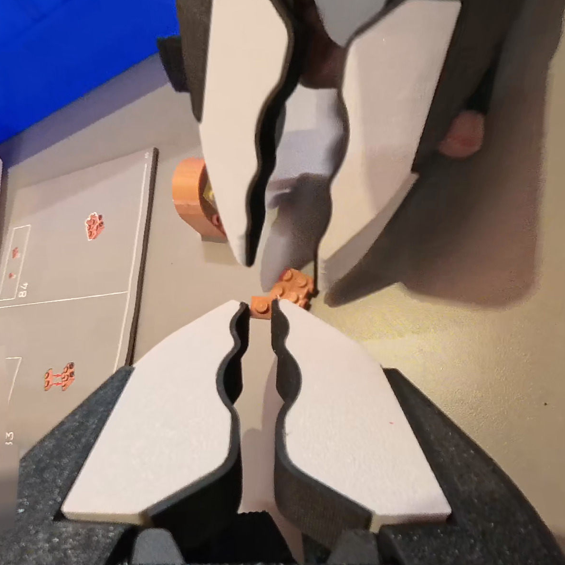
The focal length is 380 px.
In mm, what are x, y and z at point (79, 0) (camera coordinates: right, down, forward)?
(-119, -158, 242)

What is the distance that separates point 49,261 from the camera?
24.5cm

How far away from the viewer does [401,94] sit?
4.81 inches

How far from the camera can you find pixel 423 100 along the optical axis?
12.1 centimetres

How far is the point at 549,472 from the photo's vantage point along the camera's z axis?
0.399 ft

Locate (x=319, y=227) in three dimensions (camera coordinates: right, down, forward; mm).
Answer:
(16, -22, 186)

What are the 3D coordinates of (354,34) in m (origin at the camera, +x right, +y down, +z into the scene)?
(0.019, -0.067, 0.122)

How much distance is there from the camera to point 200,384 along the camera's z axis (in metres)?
0.085

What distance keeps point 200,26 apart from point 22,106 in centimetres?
23.6

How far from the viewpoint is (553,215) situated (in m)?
0.153

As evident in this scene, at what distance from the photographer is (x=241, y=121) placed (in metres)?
0.139

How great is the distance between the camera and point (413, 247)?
0.549 feet

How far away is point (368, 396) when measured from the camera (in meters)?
0.084
